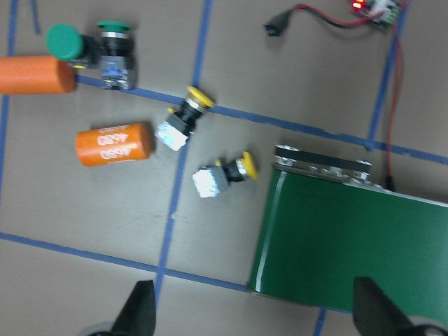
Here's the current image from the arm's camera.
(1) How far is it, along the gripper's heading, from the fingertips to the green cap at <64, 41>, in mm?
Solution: 202 mm
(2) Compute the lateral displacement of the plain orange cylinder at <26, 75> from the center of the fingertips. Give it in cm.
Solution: left: 24.8 cm
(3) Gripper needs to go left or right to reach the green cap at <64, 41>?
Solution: left
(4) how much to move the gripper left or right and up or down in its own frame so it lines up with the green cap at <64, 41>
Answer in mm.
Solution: left: 185 mm, up: 171 mm
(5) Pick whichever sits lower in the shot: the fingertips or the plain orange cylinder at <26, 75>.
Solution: the fingertips
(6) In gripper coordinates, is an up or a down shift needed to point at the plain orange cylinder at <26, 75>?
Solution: up
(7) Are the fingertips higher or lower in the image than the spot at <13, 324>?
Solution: higher
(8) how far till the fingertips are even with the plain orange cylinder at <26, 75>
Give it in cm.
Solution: 23.5 cm
